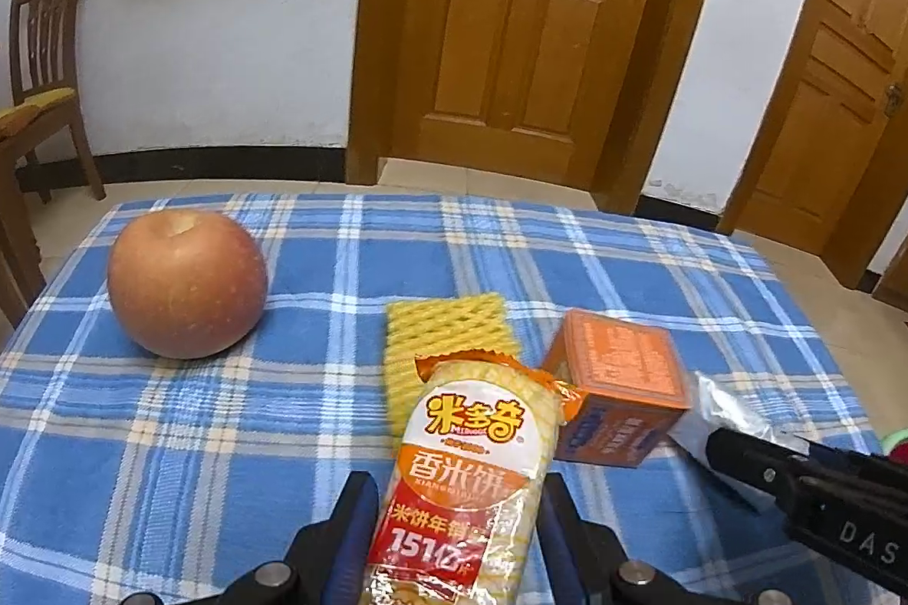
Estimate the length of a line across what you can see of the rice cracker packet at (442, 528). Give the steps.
Actual size ≈ 3.6 cm
Edges: (383, 511), (528, 554)
Apparent size = √((528 − 383)² + (554 − 511)²) = 151 px
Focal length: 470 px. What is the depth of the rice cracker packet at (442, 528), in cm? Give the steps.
Distance = focal length × actual size / apparent size = 470 × 3.6 / 151 = 11.2 cm
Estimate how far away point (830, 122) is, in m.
1.319
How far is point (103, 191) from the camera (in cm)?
125.9
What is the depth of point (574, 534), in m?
0.092
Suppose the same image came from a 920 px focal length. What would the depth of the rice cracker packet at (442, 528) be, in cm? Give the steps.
Distance = focal length × actual size / apparent size = 920 × 3.6 / 151 = 21.9 cm
